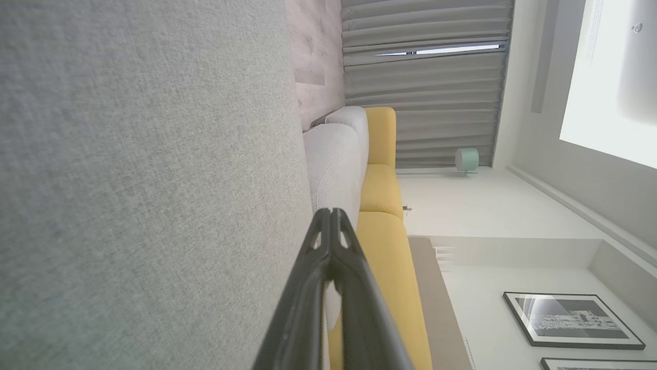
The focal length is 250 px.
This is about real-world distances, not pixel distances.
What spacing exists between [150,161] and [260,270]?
13.4 cm

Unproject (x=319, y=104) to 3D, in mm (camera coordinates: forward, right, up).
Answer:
(2001, -68, 730)

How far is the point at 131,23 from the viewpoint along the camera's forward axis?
10.9cm

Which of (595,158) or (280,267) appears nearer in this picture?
(280,267)

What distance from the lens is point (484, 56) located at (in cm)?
302.8

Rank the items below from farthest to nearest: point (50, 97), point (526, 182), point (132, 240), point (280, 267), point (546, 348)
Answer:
point (526, 182) → point (546, 348) → point (280, 267) → point (132, 240) → point (50, 97)

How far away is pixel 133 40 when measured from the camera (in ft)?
0.362

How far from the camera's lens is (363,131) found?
2079mm

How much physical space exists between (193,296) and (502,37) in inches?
158.79

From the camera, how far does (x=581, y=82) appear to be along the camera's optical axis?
229.7cm

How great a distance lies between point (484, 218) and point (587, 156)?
3.764ft

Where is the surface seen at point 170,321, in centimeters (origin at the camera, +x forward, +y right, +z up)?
(13.2, -8.4, -6.7)

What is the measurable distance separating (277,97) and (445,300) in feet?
4.901

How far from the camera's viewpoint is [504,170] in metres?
3.362

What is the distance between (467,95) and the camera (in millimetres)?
3223

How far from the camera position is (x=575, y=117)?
7.884 feet

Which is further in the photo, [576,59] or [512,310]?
[576,59]

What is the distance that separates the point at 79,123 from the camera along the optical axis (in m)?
0.091

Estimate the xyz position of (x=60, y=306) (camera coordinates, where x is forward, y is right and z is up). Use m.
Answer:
(0.085, -0.097, -0.040)

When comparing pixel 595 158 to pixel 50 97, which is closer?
pixel 50 97

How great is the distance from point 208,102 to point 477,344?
1.803 metres

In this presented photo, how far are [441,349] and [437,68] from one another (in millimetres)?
3215

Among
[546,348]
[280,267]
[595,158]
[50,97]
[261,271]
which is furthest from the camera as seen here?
[595,158]
